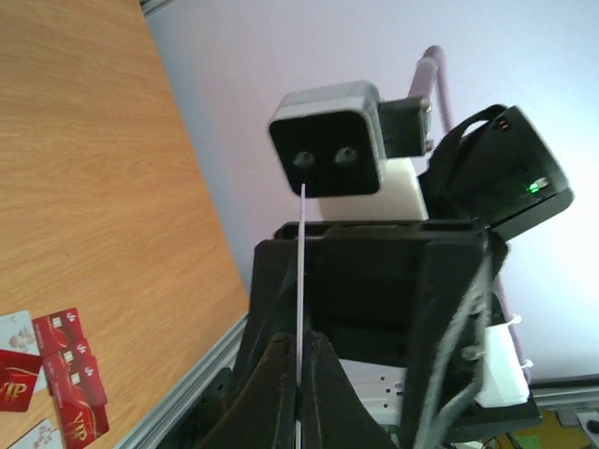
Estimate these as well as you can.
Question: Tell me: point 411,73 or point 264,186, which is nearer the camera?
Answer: point 411,73

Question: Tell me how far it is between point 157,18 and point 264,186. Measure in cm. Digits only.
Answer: 42.8

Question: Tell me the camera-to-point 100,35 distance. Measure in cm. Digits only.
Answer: 61.3

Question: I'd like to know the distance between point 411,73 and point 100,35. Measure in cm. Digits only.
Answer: 54.1

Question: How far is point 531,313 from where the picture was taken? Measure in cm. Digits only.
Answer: 69.1

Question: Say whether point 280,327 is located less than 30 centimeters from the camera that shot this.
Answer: Yes.

